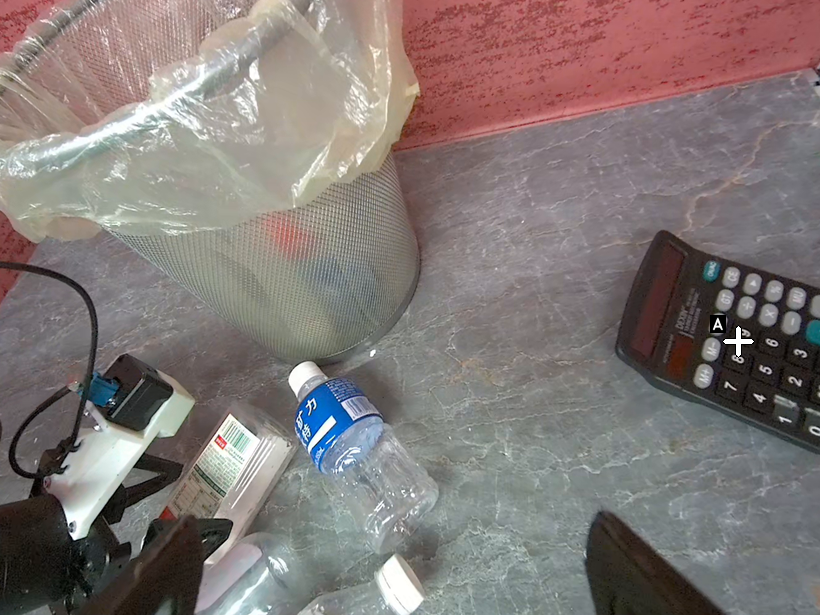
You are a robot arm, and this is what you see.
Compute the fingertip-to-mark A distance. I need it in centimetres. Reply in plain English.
It's 33.3 centimetres.
